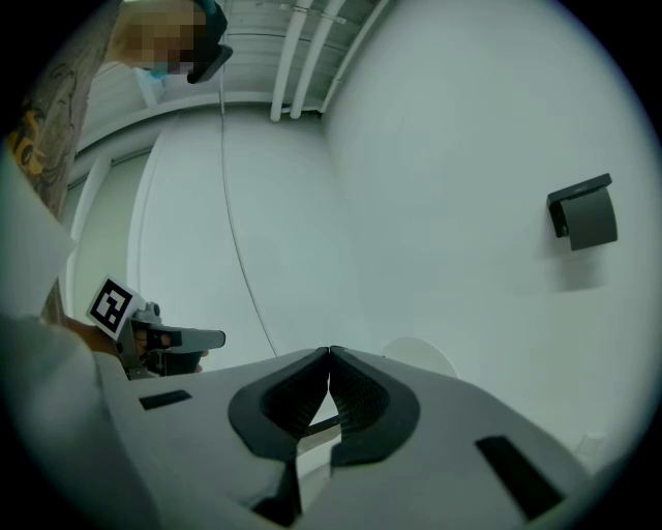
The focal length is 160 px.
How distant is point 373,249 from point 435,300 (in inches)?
18.03

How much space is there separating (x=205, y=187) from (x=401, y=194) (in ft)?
3.901

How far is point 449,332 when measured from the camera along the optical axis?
513 millimetres

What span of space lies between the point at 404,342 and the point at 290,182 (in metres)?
1.164

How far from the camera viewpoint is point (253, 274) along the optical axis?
846mm

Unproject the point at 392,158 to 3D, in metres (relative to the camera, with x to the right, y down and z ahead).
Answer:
(0.303, -0.528, 0.664)

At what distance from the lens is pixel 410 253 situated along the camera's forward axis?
67.9 centimetres

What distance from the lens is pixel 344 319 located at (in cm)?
100.5

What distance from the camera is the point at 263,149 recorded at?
1010 mm

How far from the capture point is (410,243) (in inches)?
26.37

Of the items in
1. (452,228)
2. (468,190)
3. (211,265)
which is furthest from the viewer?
(211,265)

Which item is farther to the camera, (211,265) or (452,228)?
(211,265)

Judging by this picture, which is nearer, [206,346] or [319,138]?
[206,346]

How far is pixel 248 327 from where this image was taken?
780mm

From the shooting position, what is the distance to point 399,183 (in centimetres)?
66.1

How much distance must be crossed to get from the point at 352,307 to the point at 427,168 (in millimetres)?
899

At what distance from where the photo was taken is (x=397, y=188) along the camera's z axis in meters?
0.680

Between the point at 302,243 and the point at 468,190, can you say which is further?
the point at 302,243

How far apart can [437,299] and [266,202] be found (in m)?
1.103

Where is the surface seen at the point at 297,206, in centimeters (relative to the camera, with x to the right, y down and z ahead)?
(-23.7, -40.3, 103.0)

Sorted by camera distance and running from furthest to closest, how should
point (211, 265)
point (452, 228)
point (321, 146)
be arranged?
point (321, 146) > point (211, 265) > point (452, 228)

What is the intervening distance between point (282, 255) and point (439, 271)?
0.825 metres

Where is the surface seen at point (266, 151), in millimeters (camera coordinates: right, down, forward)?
(-513, -889, 1017)
